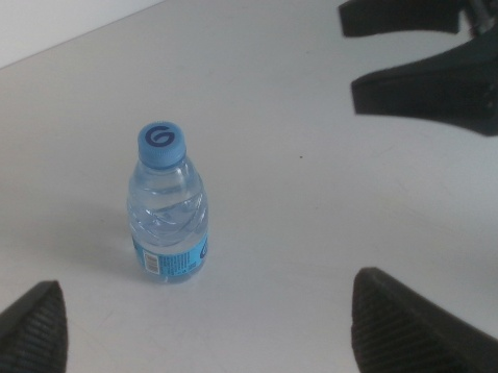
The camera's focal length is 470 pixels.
Query: How far is the bottle at pixel (168, 208) beyond where the jaws currently end, along the gripper axis?
Result: 20.9 centimetres
Query: Should the hand be moved left or right to match up with the bottle at pixel (168, 208)?
Result: left
